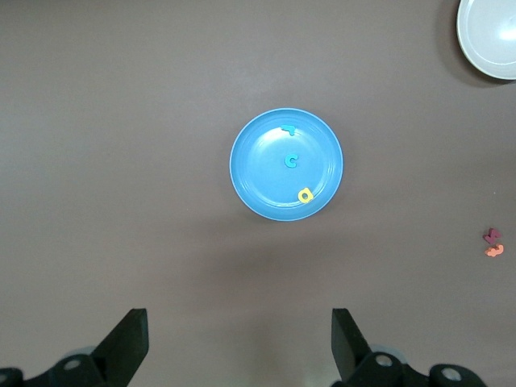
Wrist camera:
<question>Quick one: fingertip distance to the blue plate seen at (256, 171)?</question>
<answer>41.5cm</answer>
